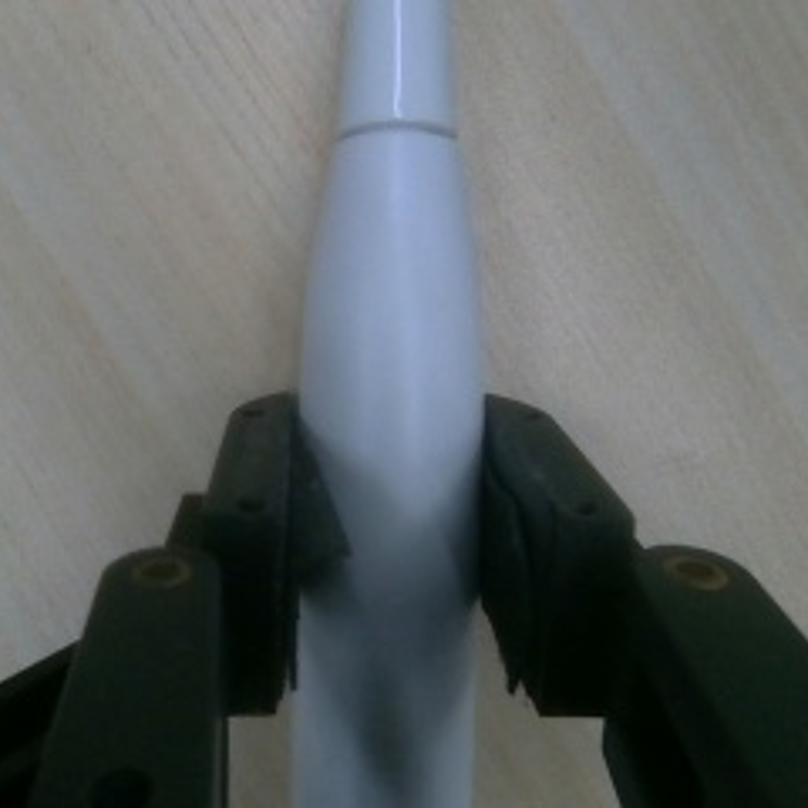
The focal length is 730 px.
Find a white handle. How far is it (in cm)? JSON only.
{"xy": [388, 338], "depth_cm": 8.4}
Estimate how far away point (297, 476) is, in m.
0.09
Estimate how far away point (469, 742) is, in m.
0.09
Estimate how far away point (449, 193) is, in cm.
8.6
